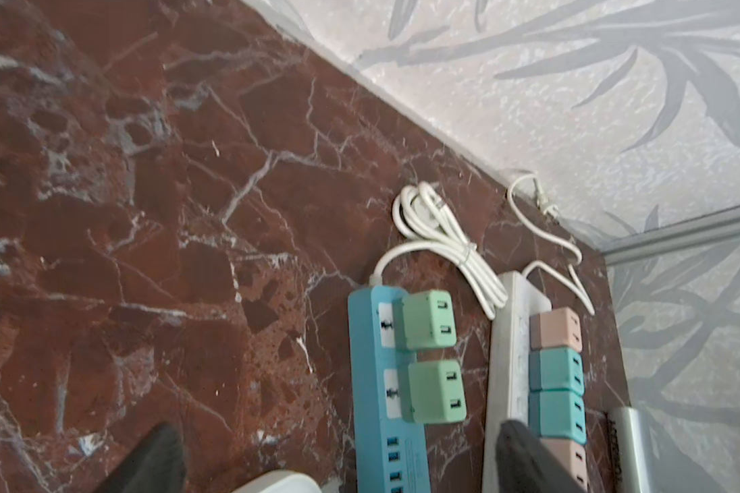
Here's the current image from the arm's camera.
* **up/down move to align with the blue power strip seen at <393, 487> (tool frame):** down: 24.9 centimeters
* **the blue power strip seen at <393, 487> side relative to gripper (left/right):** right
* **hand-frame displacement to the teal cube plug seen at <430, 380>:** right: 7.2 centimeters / down: 19.0 centimeters / forward: 18.7 centimeters
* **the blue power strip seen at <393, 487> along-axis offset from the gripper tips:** 14.7 centimeters
